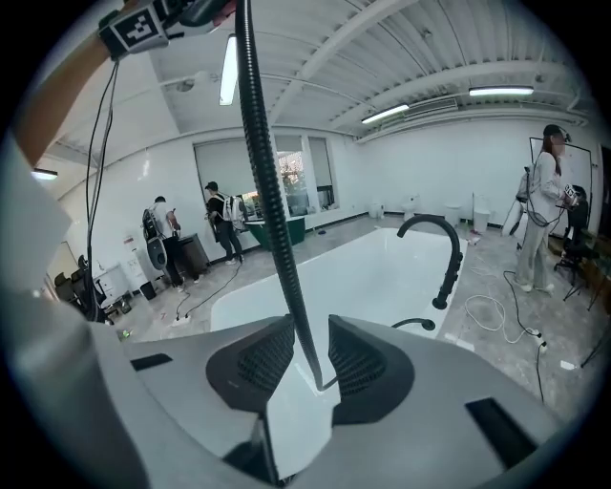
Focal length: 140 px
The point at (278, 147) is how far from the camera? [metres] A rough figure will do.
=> 3.1
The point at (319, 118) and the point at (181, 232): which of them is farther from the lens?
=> point at (319, 118)
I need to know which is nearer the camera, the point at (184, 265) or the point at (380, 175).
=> point at (184, 265)
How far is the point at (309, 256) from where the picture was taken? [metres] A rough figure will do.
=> 2.4
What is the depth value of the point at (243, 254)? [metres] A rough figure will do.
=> 3.0
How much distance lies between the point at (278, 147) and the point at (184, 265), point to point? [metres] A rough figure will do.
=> 3.3
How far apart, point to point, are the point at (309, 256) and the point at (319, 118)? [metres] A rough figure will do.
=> 3.4
